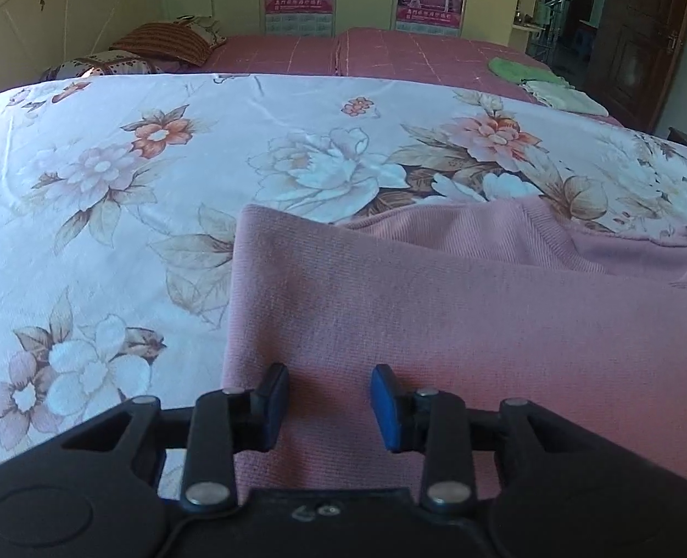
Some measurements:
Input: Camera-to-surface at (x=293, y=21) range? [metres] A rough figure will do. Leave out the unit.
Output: 2.02
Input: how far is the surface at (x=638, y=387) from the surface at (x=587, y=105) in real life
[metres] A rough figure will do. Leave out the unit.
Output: 1.36
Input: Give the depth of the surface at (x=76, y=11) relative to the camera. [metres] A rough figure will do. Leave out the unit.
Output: 1.03
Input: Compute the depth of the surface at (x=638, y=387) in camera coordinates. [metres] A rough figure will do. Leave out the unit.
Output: 0.15
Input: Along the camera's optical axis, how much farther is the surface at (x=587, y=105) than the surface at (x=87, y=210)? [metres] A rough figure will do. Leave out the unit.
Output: 0.89
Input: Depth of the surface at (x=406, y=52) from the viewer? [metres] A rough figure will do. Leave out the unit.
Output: 1.37
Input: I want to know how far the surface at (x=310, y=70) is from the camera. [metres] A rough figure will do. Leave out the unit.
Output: 1.29
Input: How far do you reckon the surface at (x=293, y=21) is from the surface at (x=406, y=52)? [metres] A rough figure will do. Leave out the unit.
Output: 1.05
